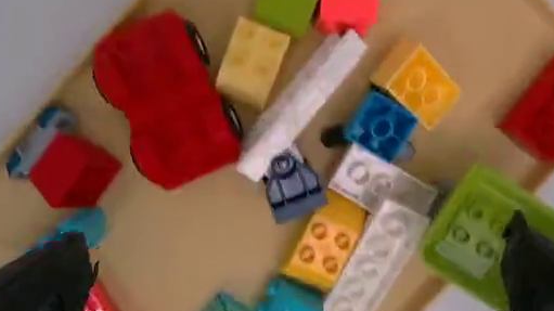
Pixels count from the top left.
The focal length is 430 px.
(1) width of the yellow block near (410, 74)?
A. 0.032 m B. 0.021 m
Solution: A
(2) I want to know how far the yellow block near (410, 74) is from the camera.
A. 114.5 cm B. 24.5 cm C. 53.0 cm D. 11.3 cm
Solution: B
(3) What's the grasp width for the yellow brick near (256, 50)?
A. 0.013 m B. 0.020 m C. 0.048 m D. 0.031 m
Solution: D
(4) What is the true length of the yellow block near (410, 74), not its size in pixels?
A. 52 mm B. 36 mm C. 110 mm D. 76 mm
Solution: A
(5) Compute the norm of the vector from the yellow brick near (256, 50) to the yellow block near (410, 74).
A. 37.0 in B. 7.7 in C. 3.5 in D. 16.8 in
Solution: C
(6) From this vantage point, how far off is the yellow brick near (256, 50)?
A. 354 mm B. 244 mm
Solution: B
